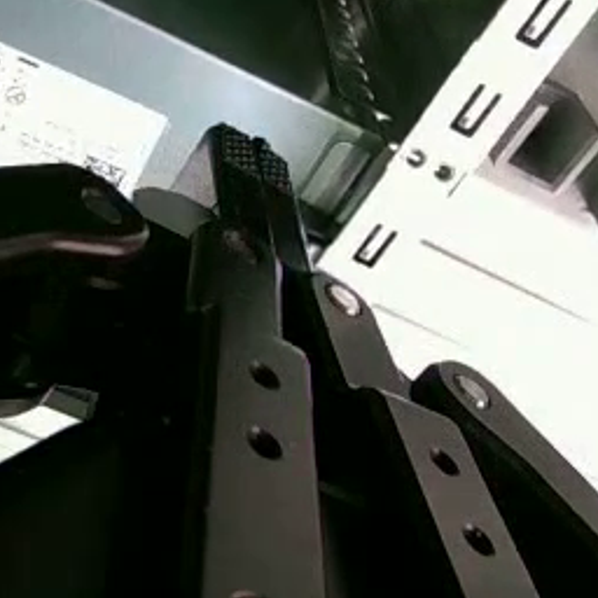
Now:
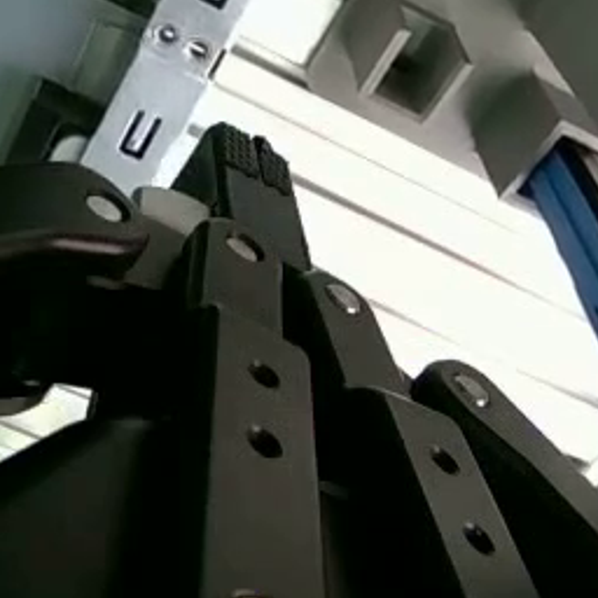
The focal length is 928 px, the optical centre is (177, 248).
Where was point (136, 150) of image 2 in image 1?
[368, 259]
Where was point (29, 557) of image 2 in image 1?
on the gripper
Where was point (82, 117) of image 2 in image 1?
[313, 227]
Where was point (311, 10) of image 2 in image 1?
hidden
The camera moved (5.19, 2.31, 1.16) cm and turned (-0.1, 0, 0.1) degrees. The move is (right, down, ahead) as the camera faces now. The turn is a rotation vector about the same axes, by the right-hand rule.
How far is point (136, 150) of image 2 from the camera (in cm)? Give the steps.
Match in image 1: (368, 259)
Lens distortion: small
With the camera's turn undone = (368, 259) rotated by (0.1, 0, -0.1) degrees = (368, 257)
Shift in x = 368 - 136 = 232 px
Pixels from centre = 368 - 177 = 191 px
Depth = (focal length * move right - pixels from centre * move ahead) / shift = (928 * 5.19 - 191 * 1.16) / 232 = (4816.32 - 221.56) / 232 = 4594.76 / 232 = 19.8 cm
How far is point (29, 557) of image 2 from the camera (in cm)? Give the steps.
Match in image 1: it moves with the camera, so can't triangulate
Estimated depth ≈ 7.2 cm
